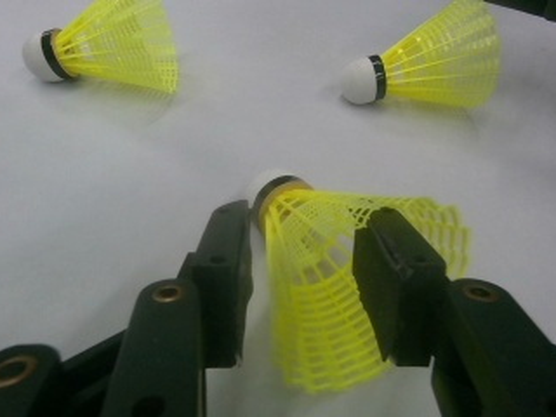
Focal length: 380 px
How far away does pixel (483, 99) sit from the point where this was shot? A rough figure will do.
223 mm
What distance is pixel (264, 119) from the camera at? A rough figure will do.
218 mm
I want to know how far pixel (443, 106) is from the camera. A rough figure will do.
245 mm
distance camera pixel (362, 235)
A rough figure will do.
94 mm
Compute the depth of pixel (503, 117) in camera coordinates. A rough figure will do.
245 mm
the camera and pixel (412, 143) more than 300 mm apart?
Nope
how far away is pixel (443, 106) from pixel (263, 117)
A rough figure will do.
119 mm
